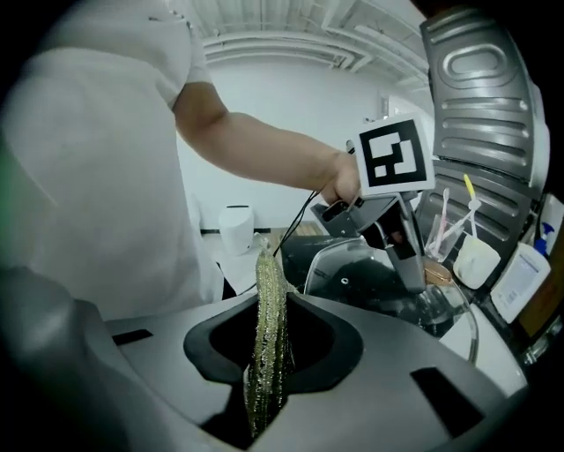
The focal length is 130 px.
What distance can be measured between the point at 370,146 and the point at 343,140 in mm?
2049

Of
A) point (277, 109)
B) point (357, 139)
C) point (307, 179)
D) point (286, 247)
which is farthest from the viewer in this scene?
point (277, 109)

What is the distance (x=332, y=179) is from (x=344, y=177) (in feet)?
0.061

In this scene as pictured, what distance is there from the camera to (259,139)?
165mm

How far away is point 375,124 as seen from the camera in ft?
0.274

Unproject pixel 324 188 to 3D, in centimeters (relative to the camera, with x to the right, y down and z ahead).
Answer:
(6.2, -5.2, 17.6)

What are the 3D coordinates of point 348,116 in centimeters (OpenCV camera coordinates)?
(97.0, -155.1, 143.4)

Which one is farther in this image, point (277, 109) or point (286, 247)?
point (277, 109)

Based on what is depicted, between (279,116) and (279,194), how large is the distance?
3.481ft

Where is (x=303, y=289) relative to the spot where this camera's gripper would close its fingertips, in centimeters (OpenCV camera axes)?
(4.1, 3.6, 7.0)

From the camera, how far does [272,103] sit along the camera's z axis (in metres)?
1.380

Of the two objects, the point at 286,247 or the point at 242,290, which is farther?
the point at 242,290

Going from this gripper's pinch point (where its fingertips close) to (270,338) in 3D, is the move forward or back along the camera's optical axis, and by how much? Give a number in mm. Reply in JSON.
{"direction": "back", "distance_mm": 40}

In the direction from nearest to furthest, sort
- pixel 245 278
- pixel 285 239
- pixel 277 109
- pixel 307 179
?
pixel 307 179, pixel 285 239, pixel 245 278, pixel 277 109

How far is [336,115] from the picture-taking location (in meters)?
1.440

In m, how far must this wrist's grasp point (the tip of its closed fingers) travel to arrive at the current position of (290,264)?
0.125

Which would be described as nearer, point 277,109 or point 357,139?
point 357,139

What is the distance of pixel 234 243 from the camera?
1.477 metres

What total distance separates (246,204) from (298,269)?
5.724ft

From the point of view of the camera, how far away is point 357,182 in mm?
134

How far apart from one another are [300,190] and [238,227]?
100.4 cm

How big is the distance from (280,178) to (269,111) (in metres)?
1.898

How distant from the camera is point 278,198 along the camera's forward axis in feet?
6.082

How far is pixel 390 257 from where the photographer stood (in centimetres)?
12.4

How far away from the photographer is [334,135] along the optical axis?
1.562m

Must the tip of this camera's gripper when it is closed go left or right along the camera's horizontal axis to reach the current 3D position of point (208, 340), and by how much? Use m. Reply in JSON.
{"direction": "left", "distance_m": 0.022}

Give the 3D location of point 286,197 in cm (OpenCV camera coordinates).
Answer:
(10.1, -41.0, 186.4)
